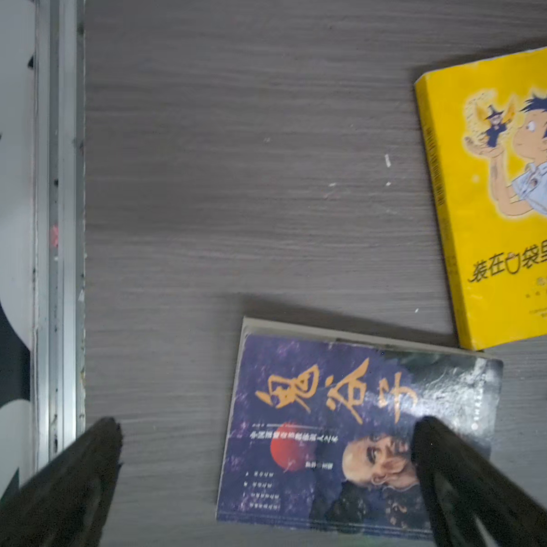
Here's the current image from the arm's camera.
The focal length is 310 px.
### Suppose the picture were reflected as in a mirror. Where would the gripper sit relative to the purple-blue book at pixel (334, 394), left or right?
right

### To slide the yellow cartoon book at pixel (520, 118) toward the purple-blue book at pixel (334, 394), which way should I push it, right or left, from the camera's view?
left

